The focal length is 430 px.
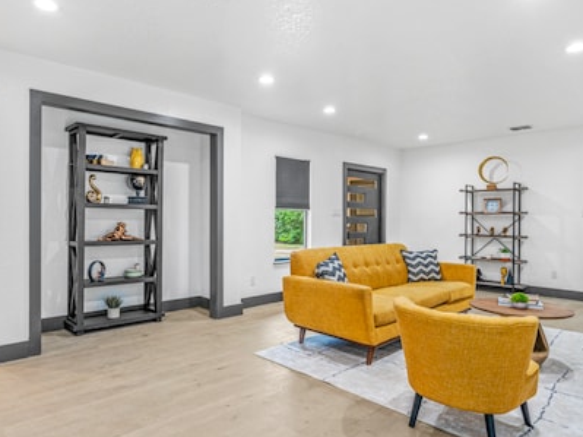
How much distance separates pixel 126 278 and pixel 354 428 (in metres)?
3.12

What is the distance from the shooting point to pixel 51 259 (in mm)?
4506

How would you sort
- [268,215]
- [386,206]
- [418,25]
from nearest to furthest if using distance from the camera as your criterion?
[418,25], [268,215], [386,206]

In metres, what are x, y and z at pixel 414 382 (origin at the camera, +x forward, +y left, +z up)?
(2.62, -0.71, -0.95)

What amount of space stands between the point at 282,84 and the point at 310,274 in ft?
6.64

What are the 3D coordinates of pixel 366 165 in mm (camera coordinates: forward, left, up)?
(7999, -1347, 978)

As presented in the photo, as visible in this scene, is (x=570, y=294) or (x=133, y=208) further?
(x=570, y=294)

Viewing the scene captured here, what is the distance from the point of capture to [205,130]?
514 cm

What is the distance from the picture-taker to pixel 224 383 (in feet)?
10.8

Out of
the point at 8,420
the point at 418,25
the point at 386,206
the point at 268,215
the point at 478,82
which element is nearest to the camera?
the point at 8,420

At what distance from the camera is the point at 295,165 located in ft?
21.9

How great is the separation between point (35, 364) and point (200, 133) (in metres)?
3.13

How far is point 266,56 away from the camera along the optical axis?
375 centimetres

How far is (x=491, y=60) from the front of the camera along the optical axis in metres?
3.90

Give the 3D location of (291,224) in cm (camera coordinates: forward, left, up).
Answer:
(681, 2, -8)

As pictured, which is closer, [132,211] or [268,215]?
[132,211]

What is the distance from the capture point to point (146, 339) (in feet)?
14.2

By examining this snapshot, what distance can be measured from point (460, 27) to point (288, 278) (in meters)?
2.62

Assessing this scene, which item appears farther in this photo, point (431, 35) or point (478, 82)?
point (478, 82)

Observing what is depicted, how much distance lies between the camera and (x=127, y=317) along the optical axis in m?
4.79

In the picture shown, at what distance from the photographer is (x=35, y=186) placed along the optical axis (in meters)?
3.68

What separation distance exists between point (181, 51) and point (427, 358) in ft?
9.82

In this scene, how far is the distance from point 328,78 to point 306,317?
2.40m
